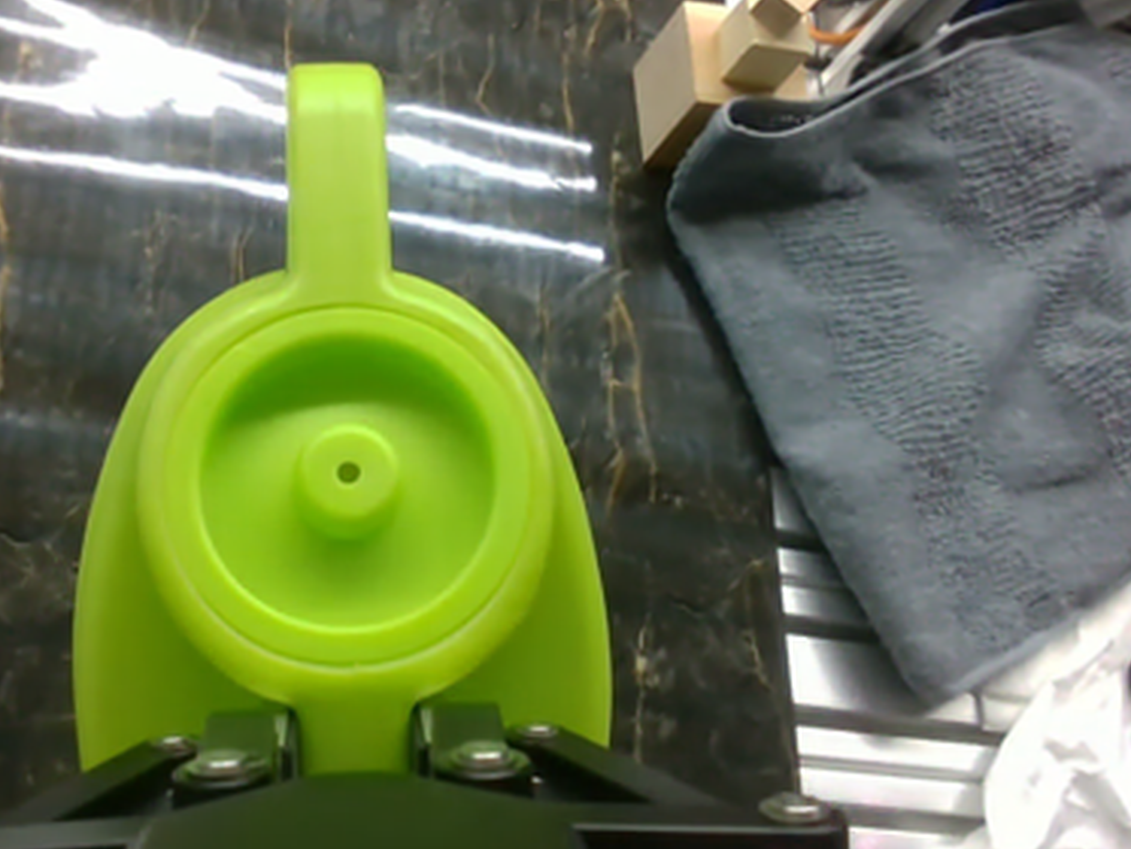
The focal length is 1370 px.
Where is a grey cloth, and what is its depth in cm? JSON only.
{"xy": [959, 247], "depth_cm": 71.9}
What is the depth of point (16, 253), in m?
0.59
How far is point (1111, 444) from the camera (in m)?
0.67
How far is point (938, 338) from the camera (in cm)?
68.4
